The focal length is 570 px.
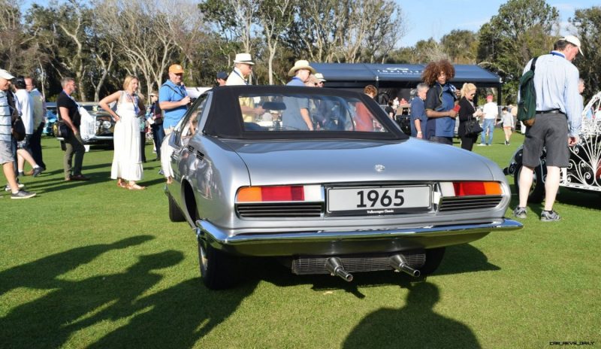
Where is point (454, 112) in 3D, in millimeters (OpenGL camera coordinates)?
(1814, 728, -6676)

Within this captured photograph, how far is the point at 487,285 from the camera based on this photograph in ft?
12.9

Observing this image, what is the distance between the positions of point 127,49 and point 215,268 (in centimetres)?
5123

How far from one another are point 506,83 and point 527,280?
52556 millimetres

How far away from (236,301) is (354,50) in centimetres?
4983

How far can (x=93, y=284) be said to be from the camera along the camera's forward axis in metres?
3.95

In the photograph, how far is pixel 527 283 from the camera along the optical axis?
13.0ft

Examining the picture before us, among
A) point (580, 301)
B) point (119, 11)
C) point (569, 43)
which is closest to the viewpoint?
point (580, 301)

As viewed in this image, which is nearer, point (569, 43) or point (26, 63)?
point (569, 43)

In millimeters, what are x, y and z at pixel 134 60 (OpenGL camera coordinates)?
(-15470, 10581, -52812)

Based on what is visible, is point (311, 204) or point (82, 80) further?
point (82, 80)

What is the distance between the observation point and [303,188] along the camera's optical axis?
3068 millimetres

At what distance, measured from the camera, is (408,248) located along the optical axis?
130 inches

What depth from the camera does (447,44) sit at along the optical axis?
77688mm

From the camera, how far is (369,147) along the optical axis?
369 cm

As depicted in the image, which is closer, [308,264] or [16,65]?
[308,264]

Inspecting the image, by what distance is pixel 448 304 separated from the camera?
11.5 feet

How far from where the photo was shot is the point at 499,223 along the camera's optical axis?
11.3 ft

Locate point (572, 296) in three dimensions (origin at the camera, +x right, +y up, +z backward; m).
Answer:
(1.74, -0.78, -3.64)

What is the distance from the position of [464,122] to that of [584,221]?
2.23 metres

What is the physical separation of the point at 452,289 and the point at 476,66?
27.8 m

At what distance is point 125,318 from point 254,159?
1.19m

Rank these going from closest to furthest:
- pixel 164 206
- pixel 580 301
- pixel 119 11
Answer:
pixel 580 301 < pixel 164 206 < pixel 119 11
